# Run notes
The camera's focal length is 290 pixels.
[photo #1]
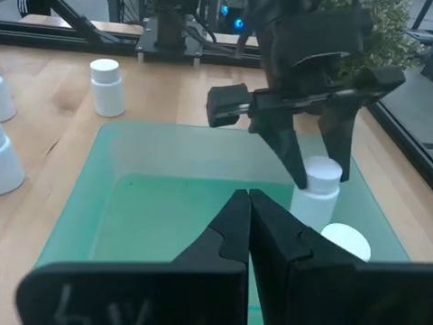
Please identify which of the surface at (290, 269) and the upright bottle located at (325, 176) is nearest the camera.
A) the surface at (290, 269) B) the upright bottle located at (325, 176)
A)
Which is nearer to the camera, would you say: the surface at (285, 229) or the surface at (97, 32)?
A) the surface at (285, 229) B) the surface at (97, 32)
A)
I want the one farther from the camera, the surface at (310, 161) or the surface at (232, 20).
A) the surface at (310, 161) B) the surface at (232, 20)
B)
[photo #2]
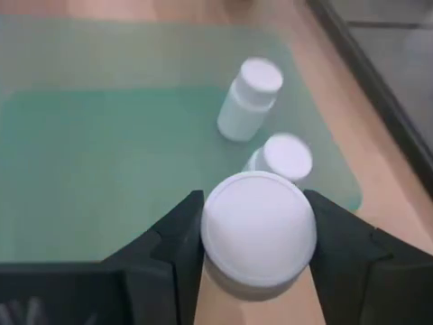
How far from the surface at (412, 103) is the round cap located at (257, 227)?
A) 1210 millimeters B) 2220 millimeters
B)
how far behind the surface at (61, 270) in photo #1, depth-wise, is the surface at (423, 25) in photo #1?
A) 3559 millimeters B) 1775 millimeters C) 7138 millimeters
A)
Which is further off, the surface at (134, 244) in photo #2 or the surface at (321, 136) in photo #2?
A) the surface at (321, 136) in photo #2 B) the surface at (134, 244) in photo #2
A)
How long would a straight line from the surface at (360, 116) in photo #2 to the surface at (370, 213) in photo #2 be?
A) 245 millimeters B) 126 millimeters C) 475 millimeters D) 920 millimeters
B)
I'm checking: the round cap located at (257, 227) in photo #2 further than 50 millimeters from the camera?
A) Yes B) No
A)
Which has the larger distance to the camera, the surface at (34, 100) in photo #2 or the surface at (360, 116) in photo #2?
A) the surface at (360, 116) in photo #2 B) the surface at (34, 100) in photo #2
A)
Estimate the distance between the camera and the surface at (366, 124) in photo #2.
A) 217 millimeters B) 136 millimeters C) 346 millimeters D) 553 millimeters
C)
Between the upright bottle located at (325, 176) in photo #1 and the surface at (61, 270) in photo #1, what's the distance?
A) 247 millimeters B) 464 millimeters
A)
